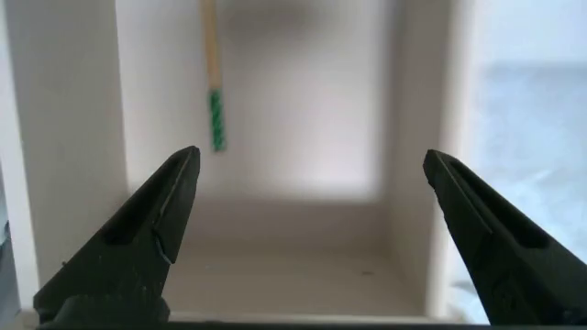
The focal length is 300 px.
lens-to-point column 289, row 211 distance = 33.5 cm
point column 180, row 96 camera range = 31.5 cm
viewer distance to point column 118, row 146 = 31.5 cm
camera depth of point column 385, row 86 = 30.6 cm
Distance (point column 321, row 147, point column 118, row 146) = 21.5 cm
